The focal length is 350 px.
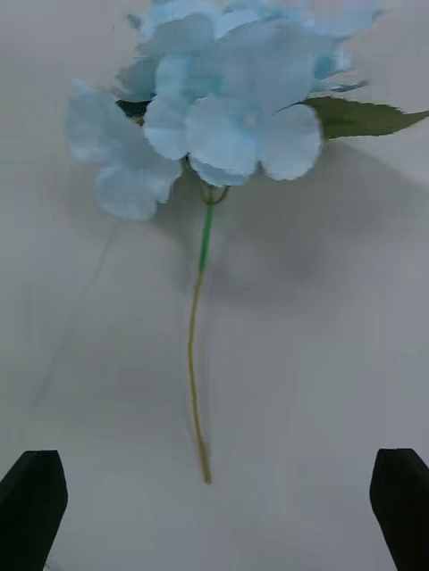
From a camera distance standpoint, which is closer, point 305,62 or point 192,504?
point 305,62

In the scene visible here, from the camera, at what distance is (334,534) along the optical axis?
0.786 feet

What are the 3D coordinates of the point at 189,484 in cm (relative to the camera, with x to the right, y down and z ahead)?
(-1.5, 15.1, 26.6)

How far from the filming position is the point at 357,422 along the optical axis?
0.764 ft

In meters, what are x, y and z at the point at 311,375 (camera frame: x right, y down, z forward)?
(0.069, 0.061, 0.239)

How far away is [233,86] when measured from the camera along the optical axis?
0.465ft

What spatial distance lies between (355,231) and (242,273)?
79mm

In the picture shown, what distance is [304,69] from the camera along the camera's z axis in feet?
0.456

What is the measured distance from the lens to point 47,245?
0.290 metres

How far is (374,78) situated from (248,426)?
0.249m

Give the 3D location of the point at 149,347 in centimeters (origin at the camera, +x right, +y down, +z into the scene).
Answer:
(-4.6, 4.7, 27.0)

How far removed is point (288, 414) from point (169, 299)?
0.388ft

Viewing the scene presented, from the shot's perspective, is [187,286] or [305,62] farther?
[187,286]

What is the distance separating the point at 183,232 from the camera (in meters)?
0.259

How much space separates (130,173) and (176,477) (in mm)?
226

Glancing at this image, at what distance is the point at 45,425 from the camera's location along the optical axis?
29.8cm

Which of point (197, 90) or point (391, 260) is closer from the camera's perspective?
point (197, 90)

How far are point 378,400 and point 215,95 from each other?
0.206 m

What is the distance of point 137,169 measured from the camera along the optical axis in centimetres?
16.1

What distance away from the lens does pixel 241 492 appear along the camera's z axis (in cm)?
25.5

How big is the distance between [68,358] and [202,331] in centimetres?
11.8
